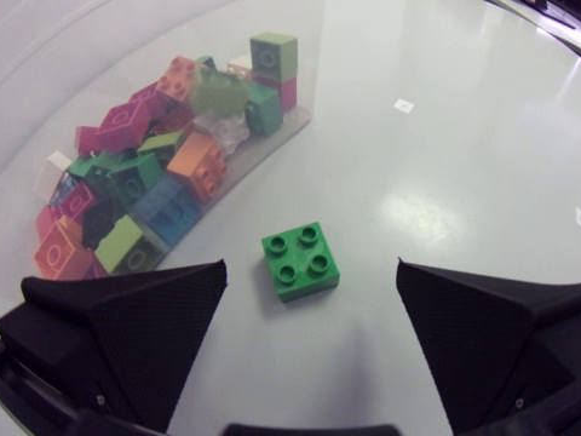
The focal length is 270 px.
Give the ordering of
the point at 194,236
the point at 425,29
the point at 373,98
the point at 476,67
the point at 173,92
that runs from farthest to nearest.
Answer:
the point at 425,29 → the point at 476,67 → the point at 373,98 → the point at 194,236 → the point at 173,92

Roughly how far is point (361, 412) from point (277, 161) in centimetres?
16.4

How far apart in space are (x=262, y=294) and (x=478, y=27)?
21.99 inches

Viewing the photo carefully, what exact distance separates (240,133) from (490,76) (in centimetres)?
30.6

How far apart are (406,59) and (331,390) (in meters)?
0.316

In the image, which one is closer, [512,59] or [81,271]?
[81,271]

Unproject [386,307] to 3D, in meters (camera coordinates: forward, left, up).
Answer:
(0.133, -0.050, -0.048)

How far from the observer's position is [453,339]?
0.066 metres

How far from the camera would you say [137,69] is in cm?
7.5

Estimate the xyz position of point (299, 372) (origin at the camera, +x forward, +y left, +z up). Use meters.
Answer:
(0.122, -0.003, -0.077)

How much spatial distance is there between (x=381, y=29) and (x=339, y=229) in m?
0.317

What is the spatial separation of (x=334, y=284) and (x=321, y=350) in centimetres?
3.5

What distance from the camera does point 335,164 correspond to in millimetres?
183

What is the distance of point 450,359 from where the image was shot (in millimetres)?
66

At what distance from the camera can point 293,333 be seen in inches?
5.21

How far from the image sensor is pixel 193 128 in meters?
0.117

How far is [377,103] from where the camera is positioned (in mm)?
213

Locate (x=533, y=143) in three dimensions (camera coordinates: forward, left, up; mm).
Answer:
(176, -228, 66)

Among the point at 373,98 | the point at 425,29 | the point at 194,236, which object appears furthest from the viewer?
the point at 425,29

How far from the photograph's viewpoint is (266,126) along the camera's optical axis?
16.3 cm

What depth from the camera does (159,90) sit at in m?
0.089

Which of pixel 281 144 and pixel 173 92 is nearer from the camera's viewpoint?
pixel 173 92
